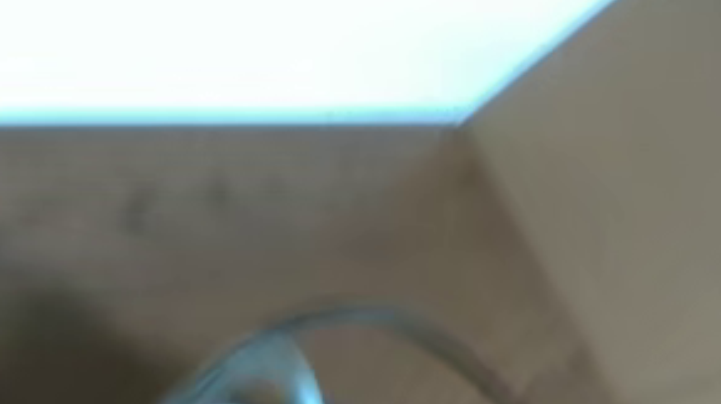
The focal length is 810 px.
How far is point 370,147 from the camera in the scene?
0.914 meters

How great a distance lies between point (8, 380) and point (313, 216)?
0.349 metres

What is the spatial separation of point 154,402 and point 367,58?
394 millimetres

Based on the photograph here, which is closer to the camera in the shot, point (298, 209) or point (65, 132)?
point (65, 132)

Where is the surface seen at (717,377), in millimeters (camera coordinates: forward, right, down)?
(912, 393, 194)

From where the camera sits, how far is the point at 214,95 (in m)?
0.717

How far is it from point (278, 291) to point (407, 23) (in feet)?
0.918

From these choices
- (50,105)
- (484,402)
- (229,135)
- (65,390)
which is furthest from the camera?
(484,402)

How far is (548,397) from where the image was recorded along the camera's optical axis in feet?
2.921

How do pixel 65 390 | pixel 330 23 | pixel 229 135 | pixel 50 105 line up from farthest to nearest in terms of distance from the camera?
1. pixel 229 135
2. pixel 330 23
3. pixel 50 105
4. pixel 65 390

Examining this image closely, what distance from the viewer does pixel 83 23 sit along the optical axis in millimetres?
537

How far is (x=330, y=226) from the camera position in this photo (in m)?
0.791

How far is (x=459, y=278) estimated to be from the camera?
35.28 inches

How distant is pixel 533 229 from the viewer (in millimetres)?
1034

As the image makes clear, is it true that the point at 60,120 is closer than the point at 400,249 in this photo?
Yes

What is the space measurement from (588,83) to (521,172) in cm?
14.0

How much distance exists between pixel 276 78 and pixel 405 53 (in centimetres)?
15.4

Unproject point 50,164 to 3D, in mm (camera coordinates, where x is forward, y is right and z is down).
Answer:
(601, -236, -28)

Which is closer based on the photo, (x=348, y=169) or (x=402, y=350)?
(x=402, y=350)

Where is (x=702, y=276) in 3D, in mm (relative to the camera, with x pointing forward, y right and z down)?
(914, 378, 82)

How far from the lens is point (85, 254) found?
584 mm

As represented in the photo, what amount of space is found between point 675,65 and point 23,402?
0.758 meters

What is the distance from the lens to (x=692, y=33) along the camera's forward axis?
906mm
